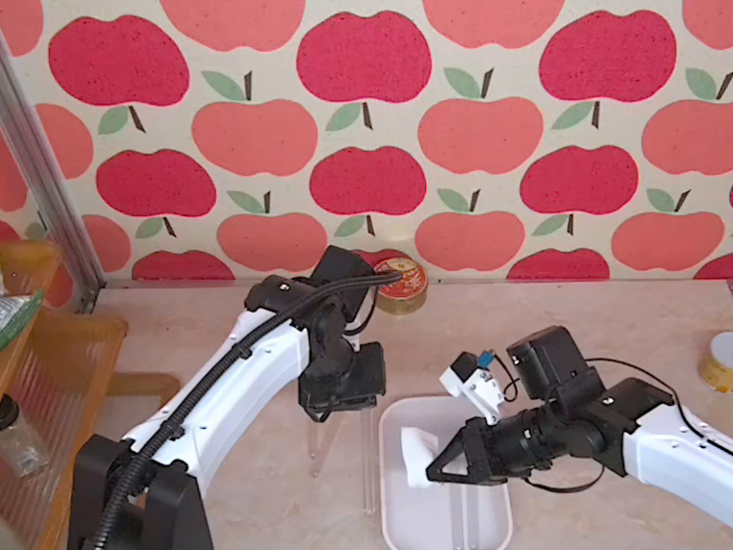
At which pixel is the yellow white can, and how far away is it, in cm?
(731, 360), 105.7 cm
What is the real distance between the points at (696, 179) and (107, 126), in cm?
90.2
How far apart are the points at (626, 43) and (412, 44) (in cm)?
29.1
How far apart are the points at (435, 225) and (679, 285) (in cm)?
44.3
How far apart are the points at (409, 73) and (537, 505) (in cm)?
62.6
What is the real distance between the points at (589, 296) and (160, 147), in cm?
74.5
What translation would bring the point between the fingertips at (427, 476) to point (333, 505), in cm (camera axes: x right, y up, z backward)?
-12.1, -6.8, -16.0
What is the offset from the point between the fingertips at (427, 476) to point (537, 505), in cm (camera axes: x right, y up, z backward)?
16.0, -7.0, -16.5
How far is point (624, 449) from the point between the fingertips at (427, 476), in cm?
26.1
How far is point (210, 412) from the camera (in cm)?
54.0
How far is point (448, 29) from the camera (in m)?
0.94
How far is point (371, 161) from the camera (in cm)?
109.2
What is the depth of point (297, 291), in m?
0.65
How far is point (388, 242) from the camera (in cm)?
121.1
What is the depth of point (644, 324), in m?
1.17
